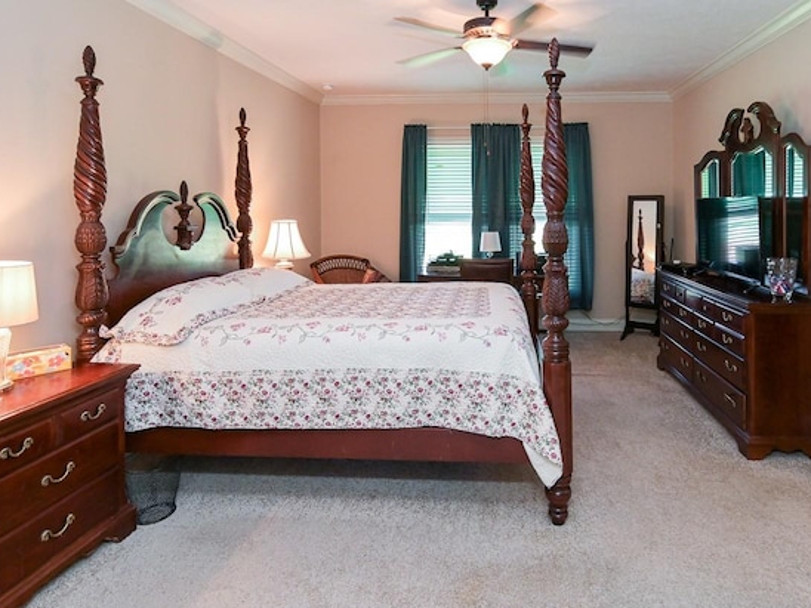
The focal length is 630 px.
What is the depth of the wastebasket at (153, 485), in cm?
321.1
